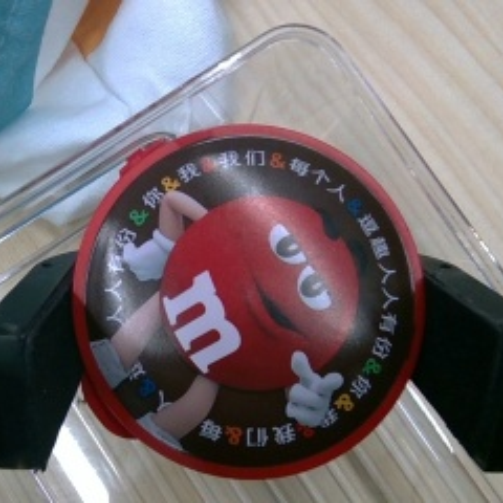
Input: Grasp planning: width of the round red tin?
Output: 59 mm
